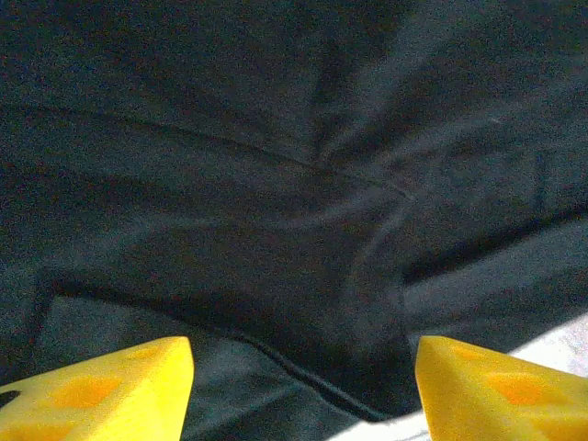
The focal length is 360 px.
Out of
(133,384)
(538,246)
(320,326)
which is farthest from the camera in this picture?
(538,246)

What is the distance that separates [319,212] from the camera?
0.539 feet

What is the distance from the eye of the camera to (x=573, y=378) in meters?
0.07

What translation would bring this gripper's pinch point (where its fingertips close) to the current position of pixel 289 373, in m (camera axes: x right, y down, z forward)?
(-0.006, 0.041, 0.087)

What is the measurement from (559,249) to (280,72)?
0.26 m

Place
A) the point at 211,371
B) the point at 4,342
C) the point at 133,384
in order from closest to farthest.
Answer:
the point at 133,384 → the point at 4,342 → the point at 211,371

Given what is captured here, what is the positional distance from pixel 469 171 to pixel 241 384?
17.0 cm

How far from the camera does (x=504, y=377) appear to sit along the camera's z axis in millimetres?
70

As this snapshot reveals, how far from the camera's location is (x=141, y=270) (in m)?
0.14

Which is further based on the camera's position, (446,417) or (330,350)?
(330,350)

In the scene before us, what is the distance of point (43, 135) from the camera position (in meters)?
0.12

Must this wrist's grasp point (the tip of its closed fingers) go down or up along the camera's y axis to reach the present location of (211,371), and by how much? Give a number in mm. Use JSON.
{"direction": "down", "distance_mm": 32}

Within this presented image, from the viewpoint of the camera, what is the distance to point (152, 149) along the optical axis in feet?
0.42

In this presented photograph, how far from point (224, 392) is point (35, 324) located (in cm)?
8.5

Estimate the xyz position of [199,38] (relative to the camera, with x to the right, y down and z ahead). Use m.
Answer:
(-0.034, -0.063, 0.124)

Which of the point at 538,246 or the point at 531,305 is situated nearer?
the point at 538,246

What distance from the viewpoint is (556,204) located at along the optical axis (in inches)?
10.14

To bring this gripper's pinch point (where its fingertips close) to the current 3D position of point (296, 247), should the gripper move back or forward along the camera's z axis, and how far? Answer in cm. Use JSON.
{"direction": "forward", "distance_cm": 7.2}

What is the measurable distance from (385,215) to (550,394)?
123 mm

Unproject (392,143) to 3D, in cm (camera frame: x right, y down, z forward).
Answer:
(4.4, -3.6, 16.9)

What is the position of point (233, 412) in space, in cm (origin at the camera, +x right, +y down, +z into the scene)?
(-3.2, 9.5, 17.7)

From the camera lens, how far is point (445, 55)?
0.554 feet

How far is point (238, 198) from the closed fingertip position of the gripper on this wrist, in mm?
73

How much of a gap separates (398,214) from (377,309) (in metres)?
0.05

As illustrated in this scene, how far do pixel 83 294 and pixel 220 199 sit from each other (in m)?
0.06

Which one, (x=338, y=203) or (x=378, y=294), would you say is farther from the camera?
(x=378, y=294)

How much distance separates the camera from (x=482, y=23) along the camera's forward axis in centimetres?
17.3
